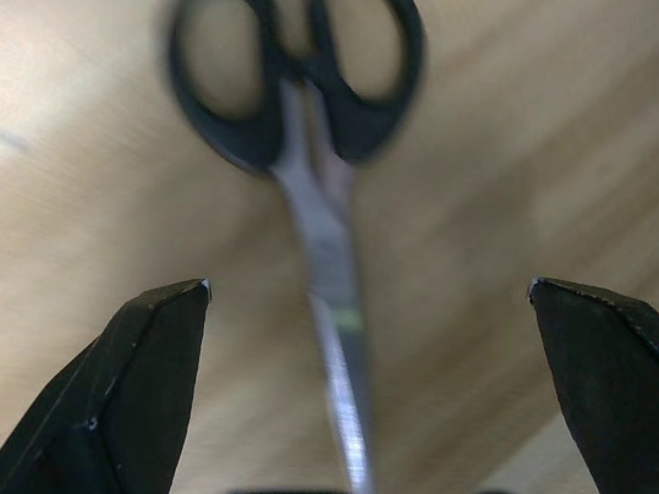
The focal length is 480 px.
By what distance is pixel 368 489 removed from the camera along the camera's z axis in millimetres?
113

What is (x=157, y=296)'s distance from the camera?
8.7 centimetres

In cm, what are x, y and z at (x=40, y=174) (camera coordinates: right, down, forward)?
(-7.0, -1.8, 11.6)

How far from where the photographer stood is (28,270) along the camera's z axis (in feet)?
0.37

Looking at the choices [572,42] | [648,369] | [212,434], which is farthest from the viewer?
[572,42]

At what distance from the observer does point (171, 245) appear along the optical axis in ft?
0.38

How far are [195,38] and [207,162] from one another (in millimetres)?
31

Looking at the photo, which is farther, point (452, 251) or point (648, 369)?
point (452, 251)

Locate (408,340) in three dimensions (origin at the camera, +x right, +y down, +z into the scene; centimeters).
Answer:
(1.9, 2.3, 11.8)

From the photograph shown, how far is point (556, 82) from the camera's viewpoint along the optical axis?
0.435 feet

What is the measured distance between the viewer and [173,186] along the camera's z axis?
118 millimetres

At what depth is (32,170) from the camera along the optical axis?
0.380ft

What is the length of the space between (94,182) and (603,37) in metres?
0.14

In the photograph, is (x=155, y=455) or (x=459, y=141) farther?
(x=459, y=141)

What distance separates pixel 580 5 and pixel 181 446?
151 millimetres

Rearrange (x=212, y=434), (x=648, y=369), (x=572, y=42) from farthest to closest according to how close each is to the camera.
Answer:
(x=572, y=42) → (x=212, y=434) → (x=648, y=369)

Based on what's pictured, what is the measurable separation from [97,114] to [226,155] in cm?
3.4

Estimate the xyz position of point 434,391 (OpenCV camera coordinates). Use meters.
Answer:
(0.026, 0.036, 0.118)

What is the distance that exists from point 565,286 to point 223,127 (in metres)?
0.08

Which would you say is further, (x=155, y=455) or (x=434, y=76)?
(x=434, y=76)

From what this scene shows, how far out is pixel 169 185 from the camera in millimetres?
118

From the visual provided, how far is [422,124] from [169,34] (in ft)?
0.22

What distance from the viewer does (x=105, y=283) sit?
11.5cm
